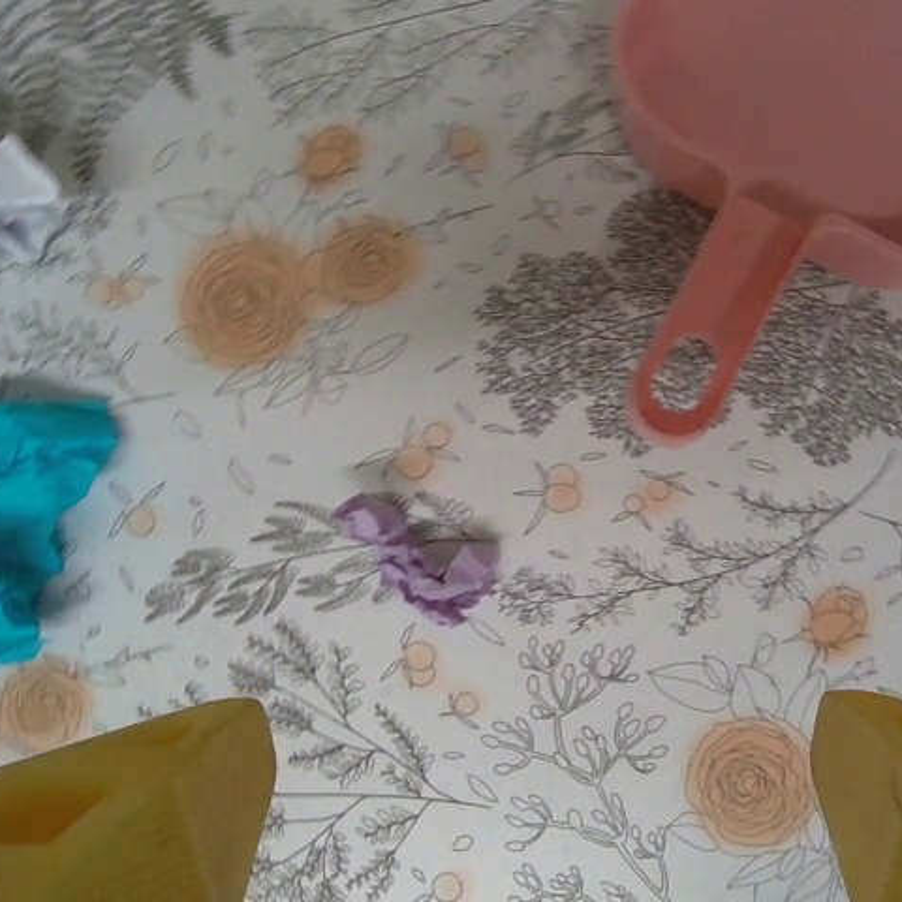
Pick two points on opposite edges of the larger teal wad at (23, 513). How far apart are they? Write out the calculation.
Physical size ≈ 7.8 cm
Opposite edges: (23, 399), (23, 660)
Apparent size = 660 − 399 = 261 px
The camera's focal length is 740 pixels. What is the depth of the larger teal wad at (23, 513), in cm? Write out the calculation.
Depth = focal length × physical size ÷ apparent size = 740 × 7.8 ÷ 261 = 22.1 cm
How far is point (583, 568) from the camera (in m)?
0.228
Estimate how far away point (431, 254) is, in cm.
23.9
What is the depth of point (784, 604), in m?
0.226
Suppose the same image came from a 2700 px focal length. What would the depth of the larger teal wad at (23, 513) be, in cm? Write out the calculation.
Depth = focal length × physical size ÷ apparent size = 2700 × 7.8 ÷ 261 = 80.7 cm
